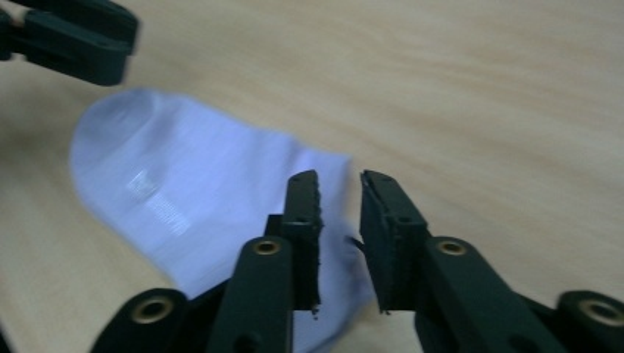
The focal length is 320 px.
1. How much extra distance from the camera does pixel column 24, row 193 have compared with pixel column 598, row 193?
4.7 cm
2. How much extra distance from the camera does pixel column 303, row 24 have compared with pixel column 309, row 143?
6.2 cm
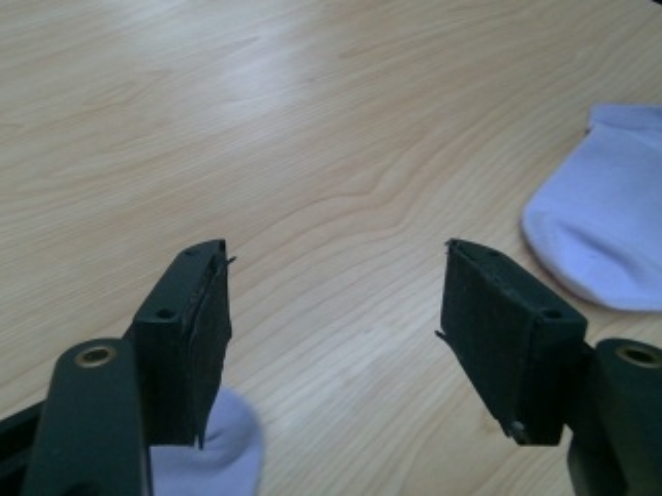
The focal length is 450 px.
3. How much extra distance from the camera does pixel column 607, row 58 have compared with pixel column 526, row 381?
27.1 cm
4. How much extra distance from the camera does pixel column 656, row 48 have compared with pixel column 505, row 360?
28.1 cm
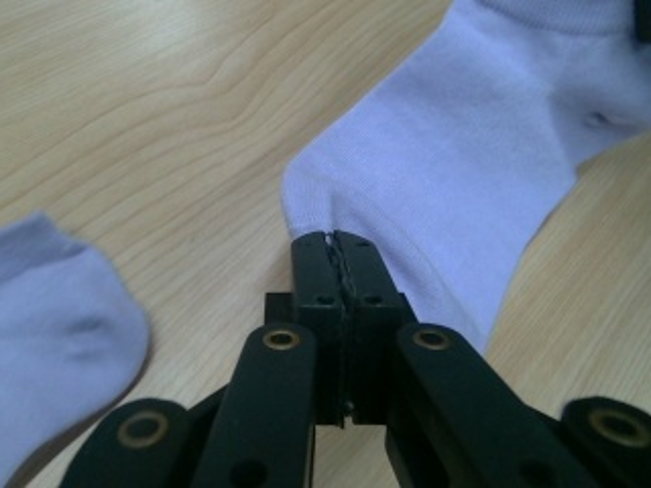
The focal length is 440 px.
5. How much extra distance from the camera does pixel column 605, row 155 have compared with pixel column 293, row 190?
10.9 cm
